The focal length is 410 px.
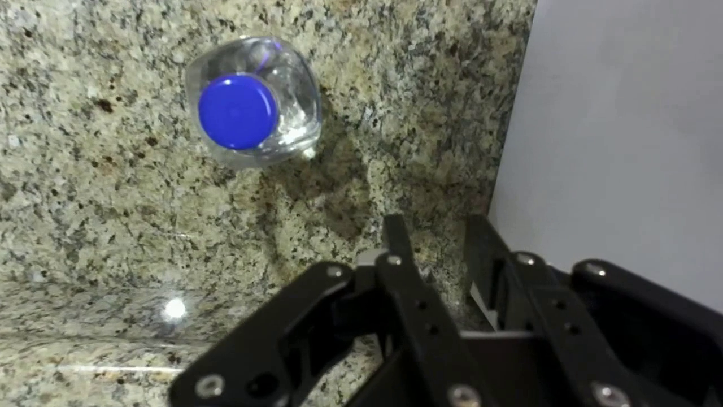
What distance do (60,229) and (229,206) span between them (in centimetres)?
13.9

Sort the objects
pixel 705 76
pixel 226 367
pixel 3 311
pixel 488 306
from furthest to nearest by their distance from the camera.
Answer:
1. pixel 3 311
2. pixel 705 76
3. pixel 488 306
4. pixel 226 367

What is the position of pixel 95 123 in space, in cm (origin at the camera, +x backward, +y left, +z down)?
(-32.3, 20.9, -6.3)

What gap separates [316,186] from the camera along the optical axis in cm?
35.8

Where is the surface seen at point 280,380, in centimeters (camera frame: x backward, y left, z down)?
(-8.3, 1.7, 3.5)

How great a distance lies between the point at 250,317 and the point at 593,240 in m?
0.207

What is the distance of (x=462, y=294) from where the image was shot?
406 millimetres

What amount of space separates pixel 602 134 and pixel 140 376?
31.7cm

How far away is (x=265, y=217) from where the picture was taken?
0.361m

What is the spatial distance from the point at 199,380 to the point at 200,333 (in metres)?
0.248

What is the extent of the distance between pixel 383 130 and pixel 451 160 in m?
0.067

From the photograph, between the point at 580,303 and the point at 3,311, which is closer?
the point at 580,303

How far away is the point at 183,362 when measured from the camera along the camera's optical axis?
27.1 centimetres

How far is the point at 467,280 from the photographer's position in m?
0.403

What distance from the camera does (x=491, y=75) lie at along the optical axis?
1.140 feet

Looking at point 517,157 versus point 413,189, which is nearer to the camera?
point 517,157

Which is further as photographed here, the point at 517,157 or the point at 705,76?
the point at 517,157

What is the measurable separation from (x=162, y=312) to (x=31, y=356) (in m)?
0.085

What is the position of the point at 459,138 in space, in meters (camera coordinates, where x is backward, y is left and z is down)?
(-0.360, -0.083, -0.057)

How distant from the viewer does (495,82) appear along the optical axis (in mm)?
350

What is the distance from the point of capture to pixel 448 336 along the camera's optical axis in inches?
3.36

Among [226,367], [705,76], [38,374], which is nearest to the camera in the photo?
[226,367]

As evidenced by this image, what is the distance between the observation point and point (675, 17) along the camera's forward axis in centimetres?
19.3
